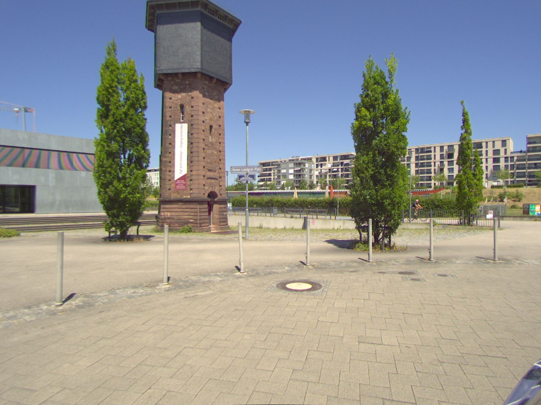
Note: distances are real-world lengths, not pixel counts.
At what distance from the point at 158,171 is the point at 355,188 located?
23711 mm

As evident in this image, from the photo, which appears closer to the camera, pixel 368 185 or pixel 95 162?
pixel 368 185

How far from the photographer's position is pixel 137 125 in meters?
11.8

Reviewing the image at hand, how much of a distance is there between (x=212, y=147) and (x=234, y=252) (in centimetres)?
2019

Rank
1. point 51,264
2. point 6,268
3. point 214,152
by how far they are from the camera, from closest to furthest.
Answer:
1. point 6,268
2. point 51,264
3. point 214,152

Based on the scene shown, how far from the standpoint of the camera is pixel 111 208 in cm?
1163

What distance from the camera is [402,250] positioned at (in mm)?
9309

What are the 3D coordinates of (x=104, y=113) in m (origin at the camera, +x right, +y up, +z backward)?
(-5.70, 2.95, -11.58)

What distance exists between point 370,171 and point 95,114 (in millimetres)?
9513

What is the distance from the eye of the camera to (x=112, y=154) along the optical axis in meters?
11.3

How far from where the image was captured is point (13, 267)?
6858 millimetres

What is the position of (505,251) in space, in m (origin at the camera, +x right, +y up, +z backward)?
(6.41, -1.29, -9.08)

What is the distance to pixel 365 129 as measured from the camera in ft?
32.4

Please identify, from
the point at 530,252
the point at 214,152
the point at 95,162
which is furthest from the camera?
the point at 214,152

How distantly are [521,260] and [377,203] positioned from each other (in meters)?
3.52

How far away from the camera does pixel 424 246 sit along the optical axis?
10174 mm

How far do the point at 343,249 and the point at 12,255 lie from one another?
8.33m

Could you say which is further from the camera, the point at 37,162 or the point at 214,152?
the point at 37,162

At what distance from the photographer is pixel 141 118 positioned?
39.1ft

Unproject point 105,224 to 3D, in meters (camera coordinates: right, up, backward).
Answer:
(-5.71, -0.75, -11.72)

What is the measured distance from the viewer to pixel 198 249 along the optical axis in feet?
31.7

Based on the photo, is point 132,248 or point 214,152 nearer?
point 132,248

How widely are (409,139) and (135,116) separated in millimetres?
8964
